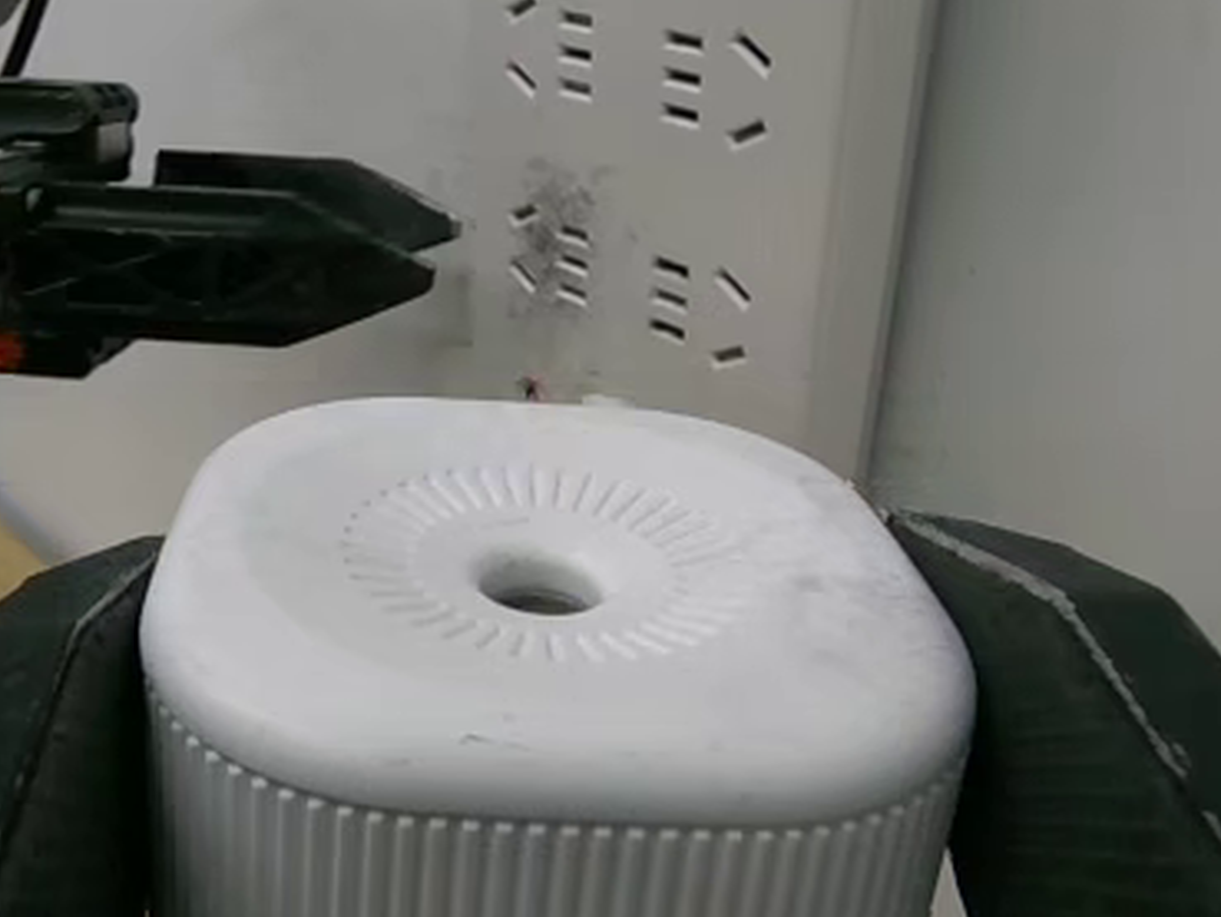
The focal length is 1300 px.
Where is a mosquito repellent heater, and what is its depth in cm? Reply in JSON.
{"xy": [554, 736], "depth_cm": 7.1}
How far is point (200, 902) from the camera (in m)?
0.08
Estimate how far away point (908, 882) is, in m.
0.08
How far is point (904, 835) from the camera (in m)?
0.08
